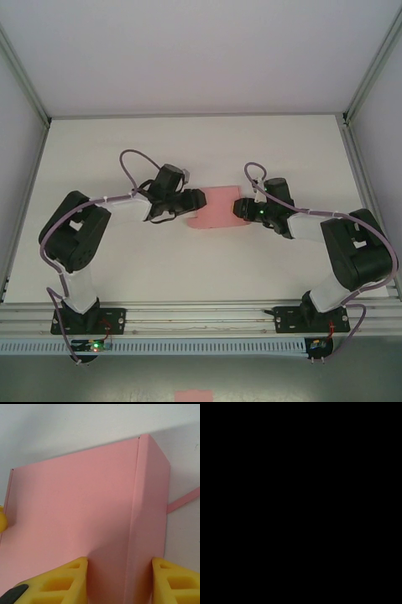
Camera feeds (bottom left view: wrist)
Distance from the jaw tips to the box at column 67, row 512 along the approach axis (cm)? approx. 2.4 cm
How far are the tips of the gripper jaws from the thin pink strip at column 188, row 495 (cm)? approx. 6.2 cm
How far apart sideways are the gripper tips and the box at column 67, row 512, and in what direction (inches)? 1.3 in to the left
